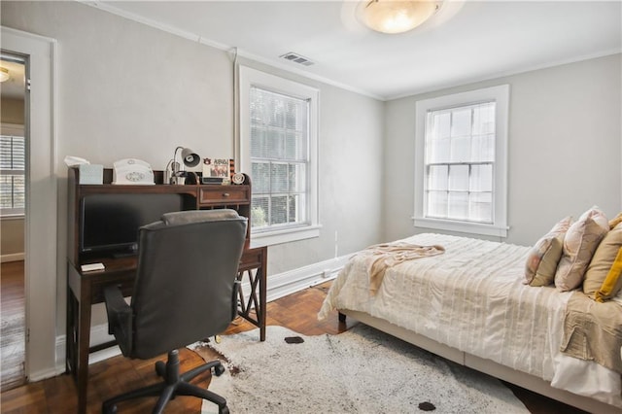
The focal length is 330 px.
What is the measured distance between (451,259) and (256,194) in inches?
78.7

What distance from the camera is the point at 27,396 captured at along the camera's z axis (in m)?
1.94

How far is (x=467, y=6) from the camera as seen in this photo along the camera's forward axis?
2338 millimetres

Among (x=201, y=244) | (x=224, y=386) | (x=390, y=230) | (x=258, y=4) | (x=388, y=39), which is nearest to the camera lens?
(x=201, y=244)

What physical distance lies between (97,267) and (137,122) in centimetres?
121

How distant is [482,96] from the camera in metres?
3.97

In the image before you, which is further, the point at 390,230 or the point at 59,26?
the point at 390,230

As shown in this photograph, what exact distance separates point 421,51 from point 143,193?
109 inches

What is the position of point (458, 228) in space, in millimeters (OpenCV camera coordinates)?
(1919, 285, 4270)

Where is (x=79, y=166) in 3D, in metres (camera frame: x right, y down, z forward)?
(-1.40, -0.24, 1.97)

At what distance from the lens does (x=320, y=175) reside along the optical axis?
404 cm

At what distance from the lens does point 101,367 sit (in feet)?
7.38

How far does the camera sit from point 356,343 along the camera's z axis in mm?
2520

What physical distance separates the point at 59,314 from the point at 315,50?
2.99 metres

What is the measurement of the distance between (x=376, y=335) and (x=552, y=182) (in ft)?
8.59

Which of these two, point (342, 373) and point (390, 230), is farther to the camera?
point (390, 230)

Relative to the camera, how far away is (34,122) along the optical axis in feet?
6.72

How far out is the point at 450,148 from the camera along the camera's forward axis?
14.3ft

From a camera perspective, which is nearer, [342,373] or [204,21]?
[342,373]

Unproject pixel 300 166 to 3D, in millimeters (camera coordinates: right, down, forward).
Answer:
(-123, -486, 3945)

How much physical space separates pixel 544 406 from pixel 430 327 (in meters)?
0.69

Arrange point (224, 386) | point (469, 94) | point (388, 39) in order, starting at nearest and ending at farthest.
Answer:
point (224, 386) → point (388, 39) → point (469, 94)

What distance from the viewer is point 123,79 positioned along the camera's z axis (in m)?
2.46
